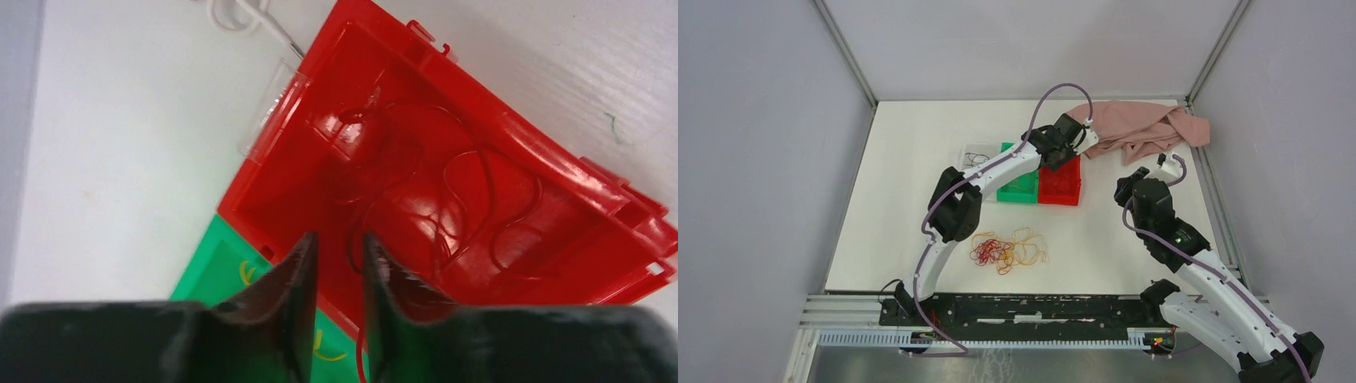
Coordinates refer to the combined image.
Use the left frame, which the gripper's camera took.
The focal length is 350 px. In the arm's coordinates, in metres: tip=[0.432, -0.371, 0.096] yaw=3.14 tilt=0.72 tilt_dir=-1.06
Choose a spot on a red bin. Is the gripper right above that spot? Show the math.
Red bin: at (272, 176)
Spot straight below the gripper: (388, 191)
Offset right in the picture ≈ -0.041 m
Offset up in the picture ≈ 0.021 m
Picture right, in the arm's axes = (cos(yaw), sin(yaw)) = (cos(3.14), sin(3.14)) = (-1.000, 0.002)
Picture up, in the arm's axes = (-sin(yaw), cos(yaw)) = (-0.002, -1.000)
Move = offset right × picture right + offset up × picture up = -0.041 × (-1.000, 0.002) + 0.021 × (-0.002, -1.000) = (0.041, -0.021) m
New position = tip + move = (0.432, -0.371) + (0.041, -0.021) = (0.473, -0.392) m
Length of the move = √(0.041² + (-0.021)²) = 0.046 m
Lined up (within 0.02 m)? 0.046 ≥ 0.02, so no
